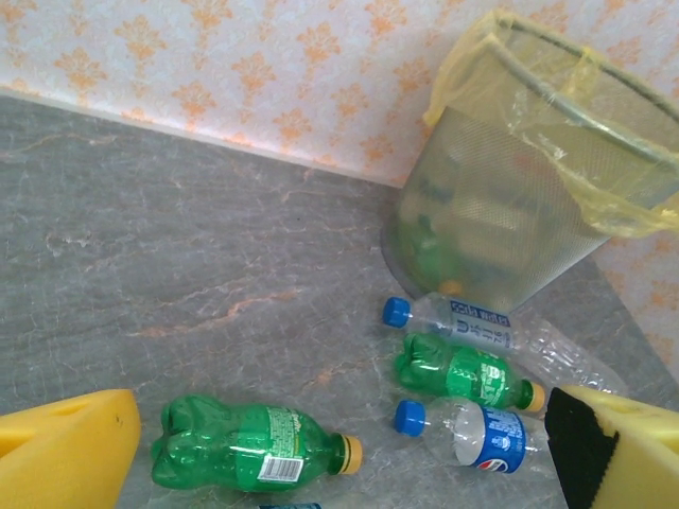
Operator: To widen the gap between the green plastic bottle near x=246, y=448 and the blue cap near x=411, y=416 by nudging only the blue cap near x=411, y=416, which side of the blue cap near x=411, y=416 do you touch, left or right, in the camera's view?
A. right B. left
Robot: B
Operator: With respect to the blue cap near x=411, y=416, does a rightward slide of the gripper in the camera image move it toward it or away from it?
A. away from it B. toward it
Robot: B
